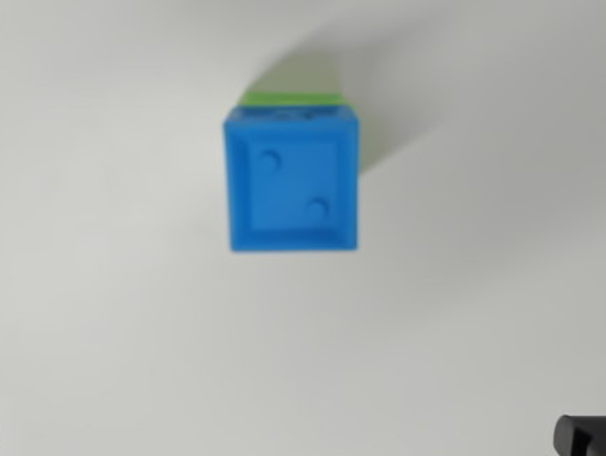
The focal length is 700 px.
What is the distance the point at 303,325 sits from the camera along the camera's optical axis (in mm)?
413

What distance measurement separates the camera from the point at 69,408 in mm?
427

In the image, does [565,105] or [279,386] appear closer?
[565,105]

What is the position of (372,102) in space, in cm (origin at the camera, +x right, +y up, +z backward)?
(3.7, 6.7, -37.8)

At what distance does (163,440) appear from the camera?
1.422 ft

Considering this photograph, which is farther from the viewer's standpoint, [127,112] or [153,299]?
[153,299]

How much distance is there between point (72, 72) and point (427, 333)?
0.247 meters

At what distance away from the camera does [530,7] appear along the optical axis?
0.365 m

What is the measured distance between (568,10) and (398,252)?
0.153m

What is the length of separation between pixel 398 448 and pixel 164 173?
221mm

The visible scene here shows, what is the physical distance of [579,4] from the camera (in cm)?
36.5

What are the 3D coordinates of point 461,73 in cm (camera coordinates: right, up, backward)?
(8.4, 8.1, -37.4)

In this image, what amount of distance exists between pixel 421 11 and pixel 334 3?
4.5cm

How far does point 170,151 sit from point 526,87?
19.4 centimetres

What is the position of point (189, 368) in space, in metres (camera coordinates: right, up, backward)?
(-0.068, -0.085, -0.420)

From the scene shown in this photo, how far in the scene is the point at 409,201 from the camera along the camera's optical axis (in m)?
0.392

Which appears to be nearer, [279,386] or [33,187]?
[33,187]

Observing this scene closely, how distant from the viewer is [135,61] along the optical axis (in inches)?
14.60

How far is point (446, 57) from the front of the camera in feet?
1.219

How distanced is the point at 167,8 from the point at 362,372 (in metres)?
0.234

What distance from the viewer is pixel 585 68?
0.374m
